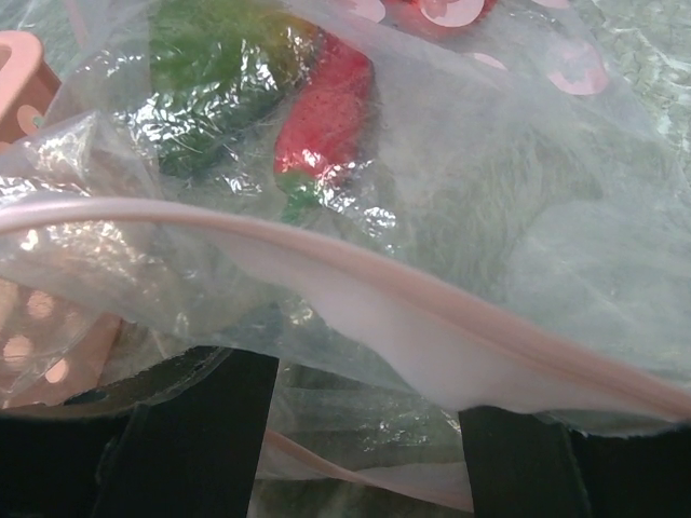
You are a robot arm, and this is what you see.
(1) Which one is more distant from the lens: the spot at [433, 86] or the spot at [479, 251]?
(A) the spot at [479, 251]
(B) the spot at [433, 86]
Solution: B
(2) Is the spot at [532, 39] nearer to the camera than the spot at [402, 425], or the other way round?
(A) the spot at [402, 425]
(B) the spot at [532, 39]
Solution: A
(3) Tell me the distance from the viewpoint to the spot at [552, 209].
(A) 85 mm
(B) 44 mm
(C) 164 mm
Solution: C
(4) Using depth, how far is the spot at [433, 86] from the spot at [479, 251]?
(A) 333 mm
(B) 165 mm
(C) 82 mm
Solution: C
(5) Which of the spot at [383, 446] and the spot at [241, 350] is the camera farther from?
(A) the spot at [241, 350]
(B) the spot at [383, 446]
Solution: B
